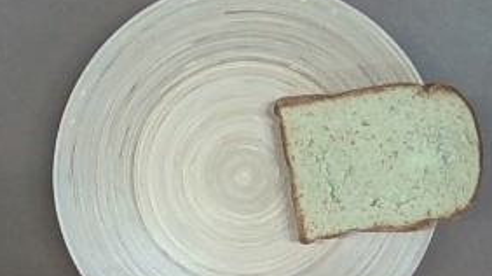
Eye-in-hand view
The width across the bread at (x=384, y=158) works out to 5.4 inches.
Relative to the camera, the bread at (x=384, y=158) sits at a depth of 19.8 inches.
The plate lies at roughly 21.6 inches from the camera.
